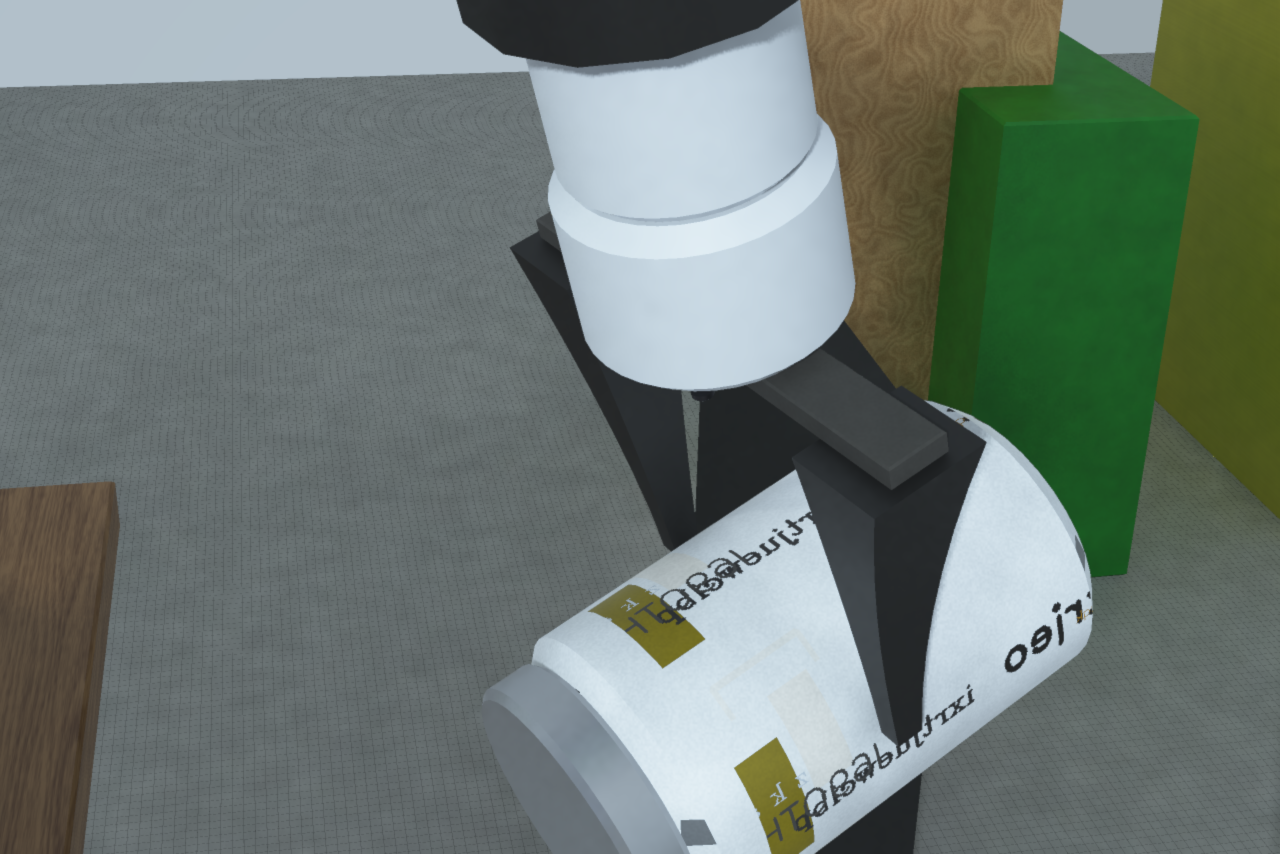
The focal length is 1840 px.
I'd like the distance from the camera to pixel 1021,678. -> about 0.47 meters
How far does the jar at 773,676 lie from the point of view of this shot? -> about 0.43 meters
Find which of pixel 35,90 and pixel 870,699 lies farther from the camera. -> pixel 35,90
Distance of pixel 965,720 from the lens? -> about 0.46 meters
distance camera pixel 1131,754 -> about 2.34 meters
